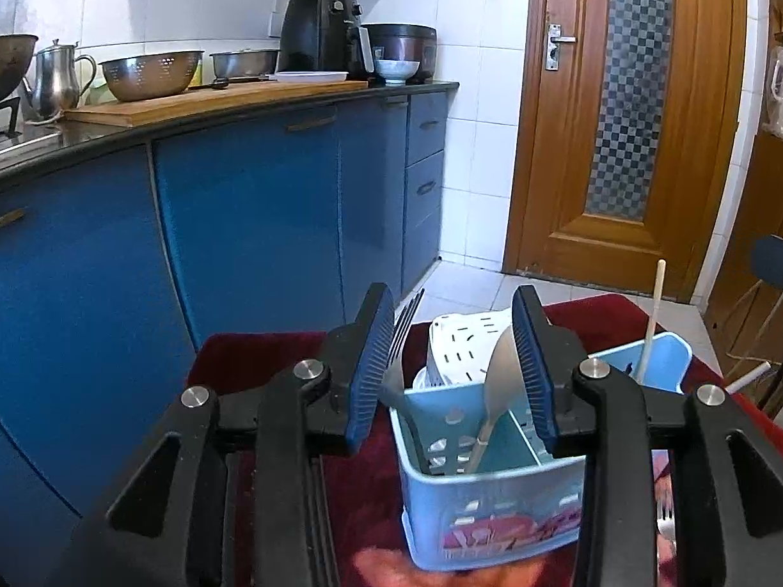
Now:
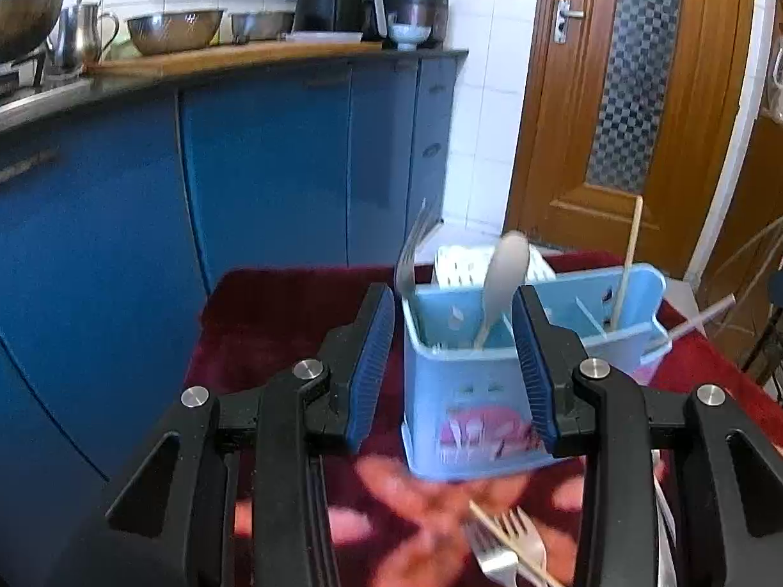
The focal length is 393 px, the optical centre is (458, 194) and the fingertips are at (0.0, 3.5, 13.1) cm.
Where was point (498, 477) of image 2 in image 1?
[509, 564]
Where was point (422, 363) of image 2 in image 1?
[418, 486]
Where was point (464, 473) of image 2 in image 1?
[473, 564]
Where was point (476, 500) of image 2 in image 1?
out of view
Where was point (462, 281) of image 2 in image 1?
[460, 357]
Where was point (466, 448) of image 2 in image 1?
[473, 548]
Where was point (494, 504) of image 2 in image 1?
out of view
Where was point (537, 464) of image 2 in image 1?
[551, 547]
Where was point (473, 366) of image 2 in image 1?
[478, 485]
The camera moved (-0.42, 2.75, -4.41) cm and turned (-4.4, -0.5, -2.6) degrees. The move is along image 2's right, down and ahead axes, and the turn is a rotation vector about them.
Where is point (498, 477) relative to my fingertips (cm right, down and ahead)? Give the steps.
In image 1: (509, 564)
Lens distortion: too large to triangulate
Estimated depth: about 23.8 cm
Right of the camera: about 3.0 cm
Down from the camera: about 21.2 cm
From the fingertips = (right, down, depth) - fingertips = (3.0, 21.2, 23.8) - (0.0, 3.5, 13.1) = (3.0, 17.7, 10.7) cm
If I closed now, would that point be between the fingertips? no
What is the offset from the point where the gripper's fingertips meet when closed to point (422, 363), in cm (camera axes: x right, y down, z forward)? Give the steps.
In image 1: (418, 486)
Lens distortion: too large to triangulate
Estimated depth: about 19.0 cm
Right of the camera: about -1.9 cm
Down from the camera: about 8.8 cm
From the fingertips = (right, down, depth) - fingertips = (-1.9, 8.8, 19.0) - (0.0, 3.5, 13.1) = (-1.9, 5.3, 5.9) cm
If I closed now, would that point be between the fingertips? no
